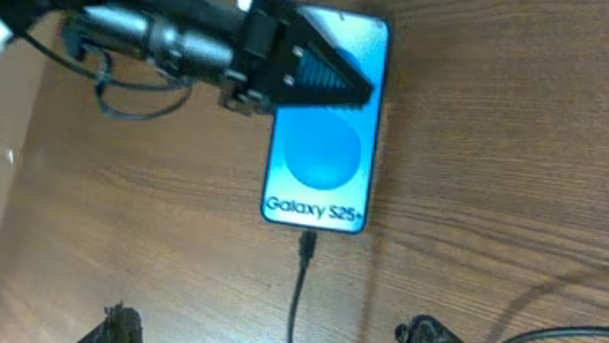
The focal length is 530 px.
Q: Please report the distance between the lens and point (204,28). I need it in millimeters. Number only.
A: 331
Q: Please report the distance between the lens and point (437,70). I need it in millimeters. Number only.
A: 377
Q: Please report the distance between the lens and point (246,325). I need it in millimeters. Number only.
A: 446
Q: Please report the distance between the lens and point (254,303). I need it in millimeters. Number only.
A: 446
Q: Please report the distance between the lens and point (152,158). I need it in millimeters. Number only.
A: 601
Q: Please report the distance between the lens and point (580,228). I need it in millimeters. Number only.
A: 297
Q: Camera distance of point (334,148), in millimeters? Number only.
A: 371
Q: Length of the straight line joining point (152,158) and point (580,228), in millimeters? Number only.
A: 448
